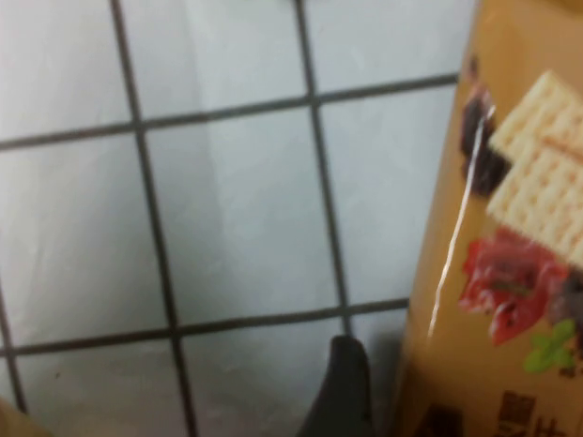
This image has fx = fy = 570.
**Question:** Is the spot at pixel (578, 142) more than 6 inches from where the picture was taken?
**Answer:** No

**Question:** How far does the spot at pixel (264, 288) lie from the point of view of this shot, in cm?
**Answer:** 13.8 centimeters, roughly.

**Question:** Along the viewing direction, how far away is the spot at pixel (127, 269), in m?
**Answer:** Somewhere near 0.140 meters.

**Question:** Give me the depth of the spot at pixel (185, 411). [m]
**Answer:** Looks like 0.143 meters.

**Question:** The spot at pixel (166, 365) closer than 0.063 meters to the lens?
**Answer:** No

